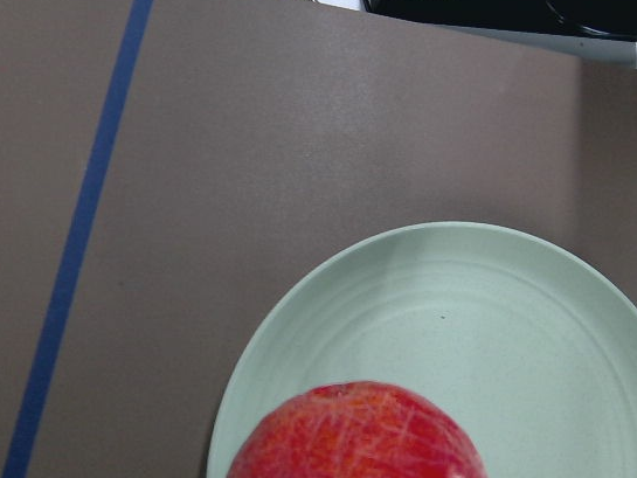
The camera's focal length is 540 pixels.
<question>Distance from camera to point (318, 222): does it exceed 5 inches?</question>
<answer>Yes</answer>
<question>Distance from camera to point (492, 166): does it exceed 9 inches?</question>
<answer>Yes</answer>
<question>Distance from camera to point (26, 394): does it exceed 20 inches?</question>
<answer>No</answer>
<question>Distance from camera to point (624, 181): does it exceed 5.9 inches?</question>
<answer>Yes</answer>
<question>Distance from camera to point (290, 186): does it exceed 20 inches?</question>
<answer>No</answer>
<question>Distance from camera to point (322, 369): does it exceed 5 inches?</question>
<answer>Yes</answer>
